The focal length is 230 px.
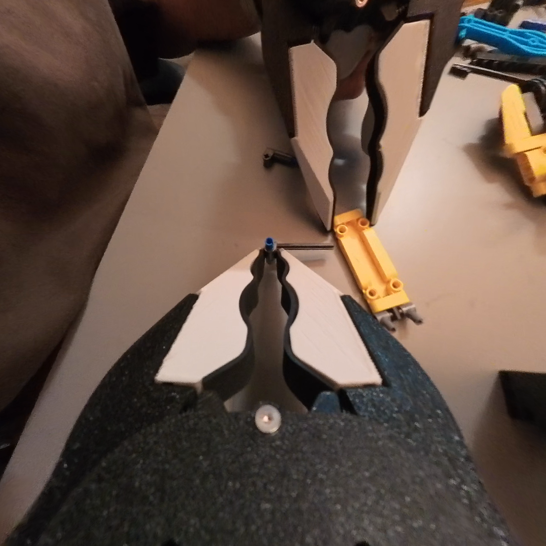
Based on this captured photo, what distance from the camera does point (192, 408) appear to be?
2.37 inches

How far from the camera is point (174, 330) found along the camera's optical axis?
0.258 ft

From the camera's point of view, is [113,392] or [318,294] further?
[318,294]

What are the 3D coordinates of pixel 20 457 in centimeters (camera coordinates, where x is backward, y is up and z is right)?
(-14.6, -11.8, -16.1)

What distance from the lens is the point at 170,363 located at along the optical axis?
68 mm

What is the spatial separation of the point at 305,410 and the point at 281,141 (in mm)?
209

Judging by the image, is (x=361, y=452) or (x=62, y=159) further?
(x=62, y=159)

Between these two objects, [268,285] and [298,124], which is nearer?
[298,124]

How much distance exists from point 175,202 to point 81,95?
0.09 meters

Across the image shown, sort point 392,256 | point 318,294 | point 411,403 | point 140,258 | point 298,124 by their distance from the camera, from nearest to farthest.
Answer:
point 411,403 → point 318,294 → point 298,124 → point 392,256 → point 140,258

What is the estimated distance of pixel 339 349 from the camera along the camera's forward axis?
0.239ft

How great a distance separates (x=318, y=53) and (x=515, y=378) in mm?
200

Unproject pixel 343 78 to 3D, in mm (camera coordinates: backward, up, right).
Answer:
(-159, 135, 49)

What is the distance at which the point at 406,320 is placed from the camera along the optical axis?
147 mm

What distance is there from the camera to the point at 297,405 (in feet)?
0.45

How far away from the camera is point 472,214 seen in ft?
0.54

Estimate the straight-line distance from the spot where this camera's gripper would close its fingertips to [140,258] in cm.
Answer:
10.9

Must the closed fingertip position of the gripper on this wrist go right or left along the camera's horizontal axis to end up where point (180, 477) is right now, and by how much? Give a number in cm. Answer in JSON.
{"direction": "left", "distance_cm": 1.8}

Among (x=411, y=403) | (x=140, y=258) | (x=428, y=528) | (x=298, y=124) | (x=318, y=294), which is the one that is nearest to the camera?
(x=428, y=528)

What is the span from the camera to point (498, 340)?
0.451 feet

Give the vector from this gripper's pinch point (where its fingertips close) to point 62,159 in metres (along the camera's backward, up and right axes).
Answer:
(-0.011, 0.067, -0.151)

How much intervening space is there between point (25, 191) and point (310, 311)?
0.19 metres

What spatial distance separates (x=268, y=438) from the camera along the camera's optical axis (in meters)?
0.05

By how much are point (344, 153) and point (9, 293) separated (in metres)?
0.25

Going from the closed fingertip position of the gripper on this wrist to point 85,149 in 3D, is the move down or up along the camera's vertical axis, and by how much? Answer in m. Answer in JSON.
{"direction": "up", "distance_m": 0.082}

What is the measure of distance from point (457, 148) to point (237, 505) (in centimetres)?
25.0

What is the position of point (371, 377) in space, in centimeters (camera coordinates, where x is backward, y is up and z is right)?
(-6.5, -2.9, 2.8)
